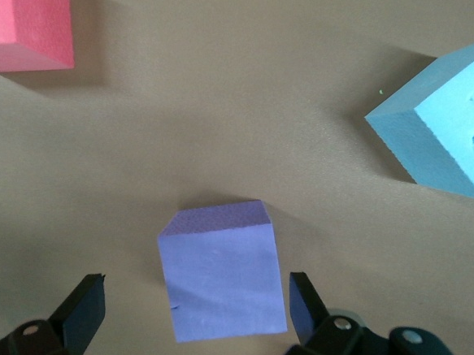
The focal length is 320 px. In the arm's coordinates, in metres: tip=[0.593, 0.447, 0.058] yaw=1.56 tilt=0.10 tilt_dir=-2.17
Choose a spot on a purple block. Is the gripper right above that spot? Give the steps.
Purple block: pixel (220, 281)
Where the gripper would land: (196, 278)
Offset right in the picture ≈ 0.013 m
Offset up in the picture ≈ 0.001 m
Picture right, in the arm's axes = (cos(yaw), sin(yaw)) = (cos(1.56), sin(1.56)) = (0.011, 1.000)
Picture up, in the arm's axes = (-sin(yaw), cos(yaw)) = (-1.000, 0.011)
Move = offset right × picture right + offset up × picture up = 0.013 × (0.011, 1.000) + 0.001 × (-1.000, 0.011) = (-0.001, 0.013) m
Goal = tip + move = (0.593, 0.447) + (-0.001, 0.013) = (0.592, 0.460) m
Distance to move = √((-0.001)² + 0.013²) = 0.013 m
Lined up (within 0.02 m)? 0.013 < 0.02, so yes
